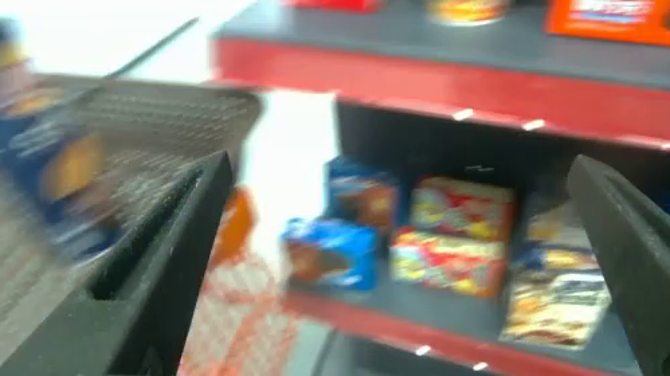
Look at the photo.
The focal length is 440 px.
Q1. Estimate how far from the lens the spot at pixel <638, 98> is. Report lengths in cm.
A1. 30.5 cm

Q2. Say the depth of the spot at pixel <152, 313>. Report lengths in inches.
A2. 3.3 in

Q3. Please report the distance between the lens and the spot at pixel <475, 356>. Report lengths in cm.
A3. 62.4 cm

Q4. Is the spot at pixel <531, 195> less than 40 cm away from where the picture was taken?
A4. no

